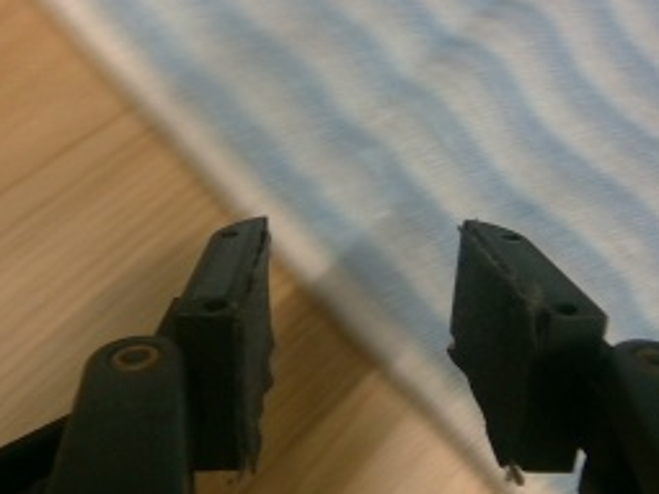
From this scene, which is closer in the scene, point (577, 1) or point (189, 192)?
point (189, 192)

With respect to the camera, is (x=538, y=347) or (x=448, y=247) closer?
(x=538, y=347)

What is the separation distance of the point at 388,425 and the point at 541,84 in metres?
0.095

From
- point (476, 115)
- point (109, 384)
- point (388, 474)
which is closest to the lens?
point (109, 384)

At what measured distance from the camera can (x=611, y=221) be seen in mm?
142

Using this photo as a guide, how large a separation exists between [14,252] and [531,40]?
139 millimetres

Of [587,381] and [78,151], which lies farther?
[78,151]

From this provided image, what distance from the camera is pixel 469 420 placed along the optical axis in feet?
0.419

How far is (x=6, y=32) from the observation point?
0.135 metres

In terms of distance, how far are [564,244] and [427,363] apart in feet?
0.150

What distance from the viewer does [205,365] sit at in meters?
0.073

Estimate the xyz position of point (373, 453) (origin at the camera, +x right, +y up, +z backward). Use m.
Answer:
(0.010, -0.046, -0.124)

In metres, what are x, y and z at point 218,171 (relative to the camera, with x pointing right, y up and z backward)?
(-0.027, 0.018, -0.133)

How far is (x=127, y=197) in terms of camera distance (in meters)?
0.129

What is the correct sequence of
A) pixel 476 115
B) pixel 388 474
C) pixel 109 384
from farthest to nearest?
pixel 476 115
pixel 388 474
pixel 109 384

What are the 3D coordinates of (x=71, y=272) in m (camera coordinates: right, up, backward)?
(-0.058, -0.006, -0.124)

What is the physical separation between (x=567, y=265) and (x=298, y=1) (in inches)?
3.75

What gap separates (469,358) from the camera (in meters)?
0.095

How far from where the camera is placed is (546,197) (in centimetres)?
14.1

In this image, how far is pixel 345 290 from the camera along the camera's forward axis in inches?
5.14

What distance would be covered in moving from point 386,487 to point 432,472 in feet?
0.036

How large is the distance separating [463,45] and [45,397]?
13.2cm

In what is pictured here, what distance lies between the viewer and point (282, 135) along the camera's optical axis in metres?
0.137
